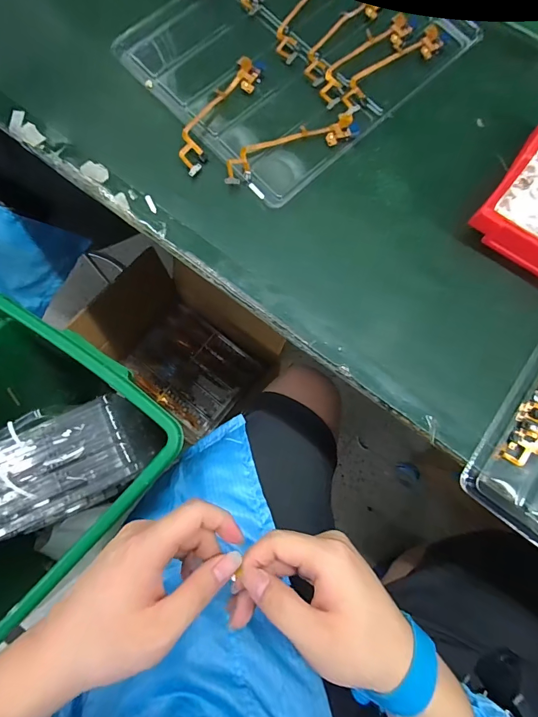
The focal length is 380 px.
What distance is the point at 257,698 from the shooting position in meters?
0.33

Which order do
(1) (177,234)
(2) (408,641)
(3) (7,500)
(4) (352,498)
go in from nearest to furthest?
(2) (408,641) < (1) (177,234) < (3) (7,500) < (4) (352,498)

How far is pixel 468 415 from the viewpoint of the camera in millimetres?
299

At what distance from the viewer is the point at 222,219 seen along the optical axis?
33.1cm

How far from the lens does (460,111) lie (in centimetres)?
36.2

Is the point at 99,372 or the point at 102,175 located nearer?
the point at 102,175

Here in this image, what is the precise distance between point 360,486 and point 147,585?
86.5cm

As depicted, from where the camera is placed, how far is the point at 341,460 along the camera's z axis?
1.01 m

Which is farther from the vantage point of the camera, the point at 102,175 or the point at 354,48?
the point at 354,48

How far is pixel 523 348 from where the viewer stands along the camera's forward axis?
31.3 centimetres

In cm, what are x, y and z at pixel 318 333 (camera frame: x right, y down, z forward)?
(3.9, -2.0, 30.6)

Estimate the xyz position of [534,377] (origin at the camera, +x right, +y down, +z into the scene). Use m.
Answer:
(0.211, 0.015, 0.306)

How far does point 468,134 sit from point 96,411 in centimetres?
50.0

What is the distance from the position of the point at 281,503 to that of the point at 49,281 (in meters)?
0.54

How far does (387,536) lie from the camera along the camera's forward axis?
3.217ft

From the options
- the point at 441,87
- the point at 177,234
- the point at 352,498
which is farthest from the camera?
the point at 352,498

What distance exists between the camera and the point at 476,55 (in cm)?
37.3

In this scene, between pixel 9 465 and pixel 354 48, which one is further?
pixel 9 465

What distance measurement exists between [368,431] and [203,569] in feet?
2.69

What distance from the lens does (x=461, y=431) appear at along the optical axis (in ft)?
0.97

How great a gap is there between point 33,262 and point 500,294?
0.64 metres

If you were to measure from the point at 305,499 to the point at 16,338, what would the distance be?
466 millimetres

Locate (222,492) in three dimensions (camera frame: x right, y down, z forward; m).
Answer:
(-0.054, 0.156, 0.448)
